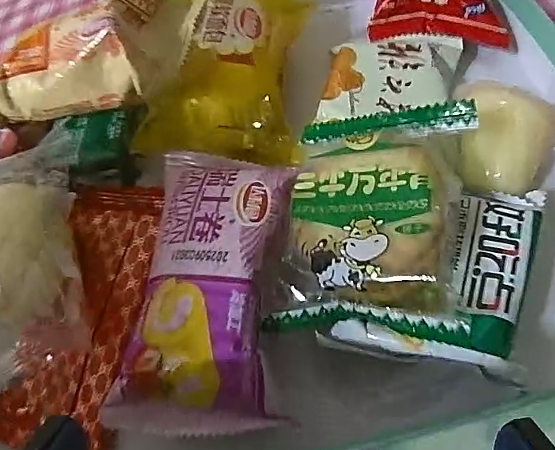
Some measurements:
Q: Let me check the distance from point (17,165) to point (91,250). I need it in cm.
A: approx 4.7 centimeters
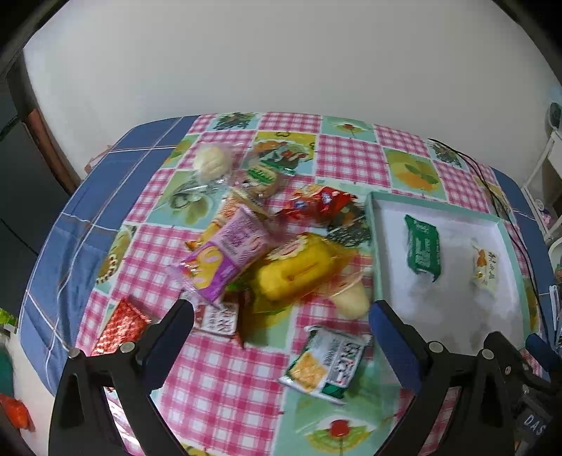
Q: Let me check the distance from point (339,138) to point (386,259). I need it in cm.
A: approx 25.4 centimeters
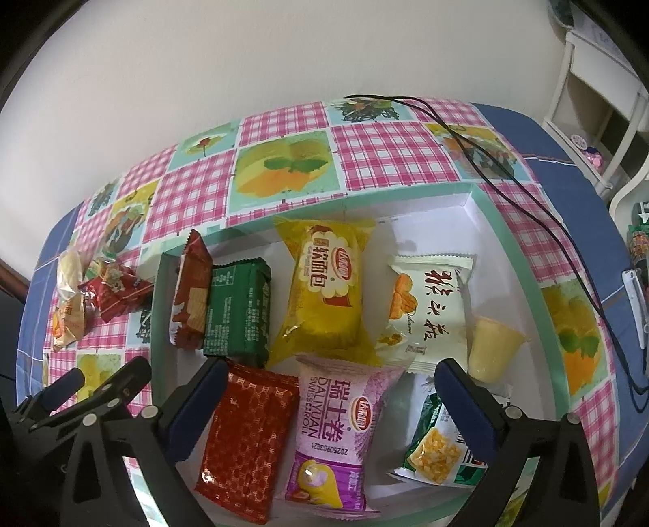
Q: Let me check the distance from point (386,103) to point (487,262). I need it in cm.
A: approx 27.6 centimeters
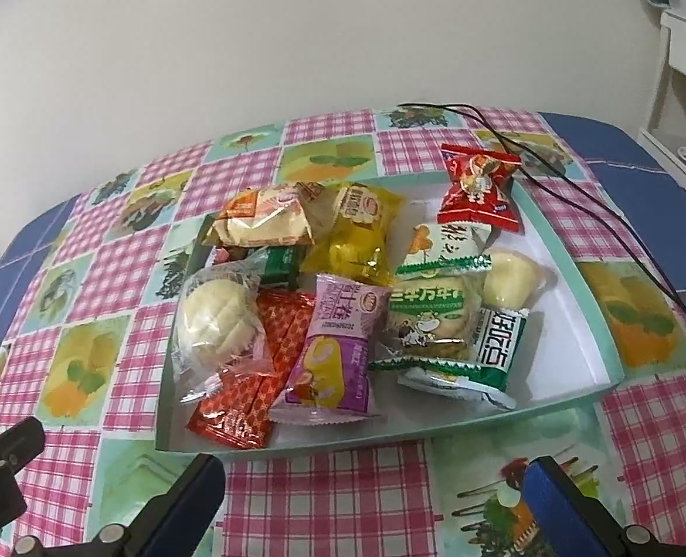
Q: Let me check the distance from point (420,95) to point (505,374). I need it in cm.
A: approx 46.6 centimeters
